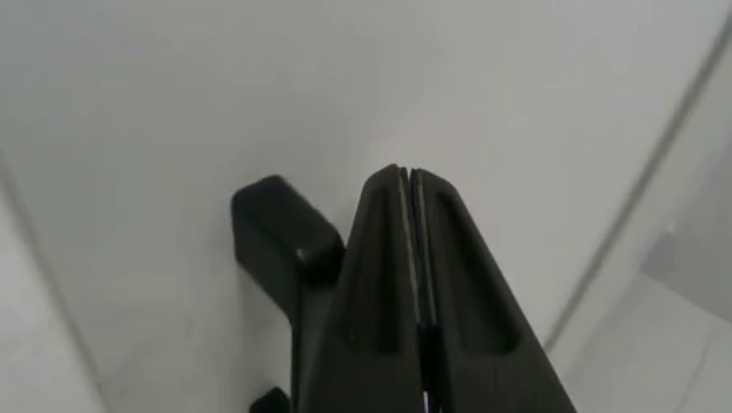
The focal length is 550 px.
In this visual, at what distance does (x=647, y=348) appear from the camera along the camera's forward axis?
3.150 feet

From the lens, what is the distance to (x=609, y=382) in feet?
2.956

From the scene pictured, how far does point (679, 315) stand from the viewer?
1.033 metres

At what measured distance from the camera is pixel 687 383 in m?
0.918

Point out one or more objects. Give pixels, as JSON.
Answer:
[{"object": "black handle", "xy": [279, 236]}]

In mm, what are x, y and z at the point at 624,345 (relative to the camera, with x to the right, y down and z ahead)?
(457, 245, 960)

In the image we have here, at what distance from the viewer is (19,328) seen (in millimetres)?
855

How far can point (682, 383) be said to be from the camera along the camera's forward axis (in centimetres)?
91.7

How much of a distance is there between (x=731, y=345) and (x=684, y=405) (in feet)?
0.643

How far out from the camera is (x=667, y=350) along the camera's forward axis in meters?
0.967

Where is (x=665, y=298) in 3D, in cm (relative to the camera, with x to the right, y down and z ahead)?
(58.9, 18.0, 106.3)

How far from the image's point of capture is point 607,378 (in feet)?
2.972
